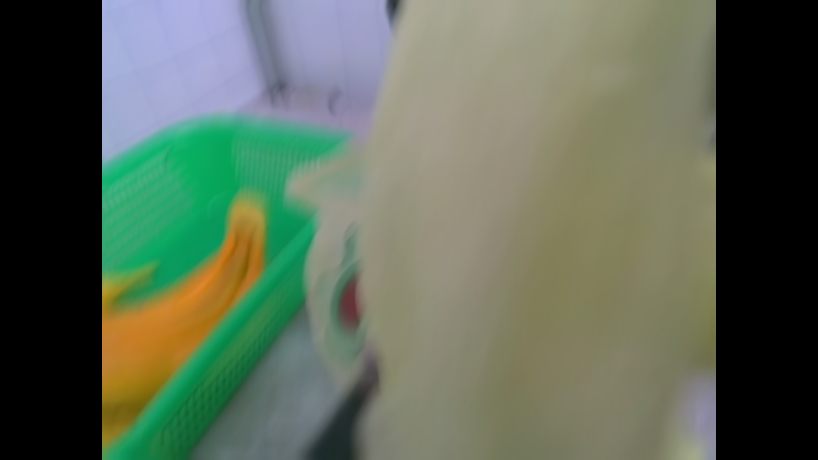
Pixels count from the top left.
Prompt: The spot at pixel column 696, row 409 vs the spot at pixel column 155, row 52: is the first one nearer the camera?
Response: yes

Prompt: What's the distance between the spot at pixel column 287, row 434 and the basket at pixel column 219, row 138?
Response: 342 mm

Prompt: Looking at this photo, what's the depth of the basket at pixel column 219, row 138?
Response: 529 mm

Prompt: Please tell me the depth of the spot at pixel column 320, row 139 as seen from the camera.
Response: 481 mm

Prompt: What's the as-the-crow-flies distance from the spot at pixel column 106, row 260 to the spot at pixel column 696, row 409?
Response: 541 mm

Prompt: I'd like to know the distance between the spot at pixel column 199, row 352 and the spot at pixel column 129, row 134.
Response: 485 mm

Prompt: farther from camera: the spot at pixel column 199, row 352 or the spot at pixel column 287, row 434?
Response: the spot at pixel column 287, row 434

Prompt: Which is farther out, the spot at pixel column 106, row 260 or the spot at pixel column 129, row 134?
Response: the spot at pixel column 129, row 134

